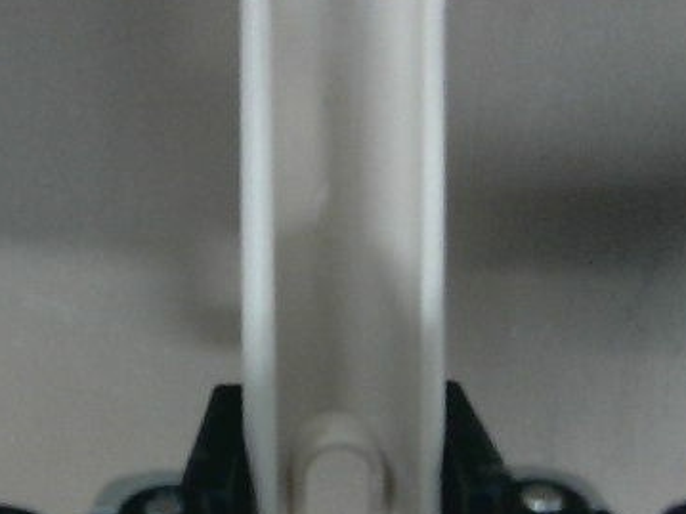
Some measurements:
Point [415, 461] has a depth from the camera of 14.3 centimetres.
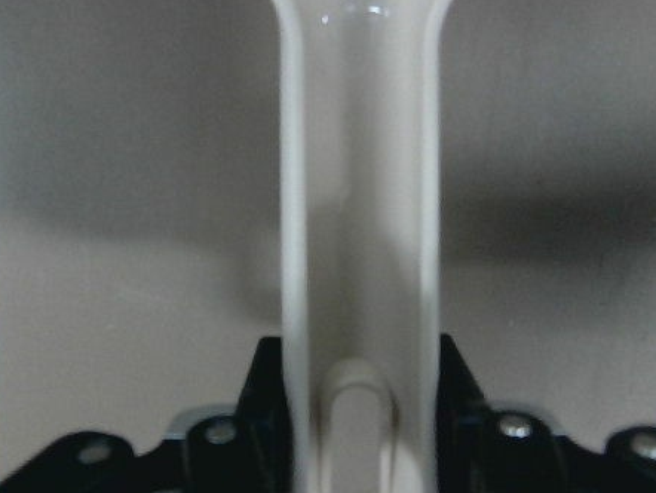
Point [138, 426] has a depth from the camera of 22.6 centimetres.
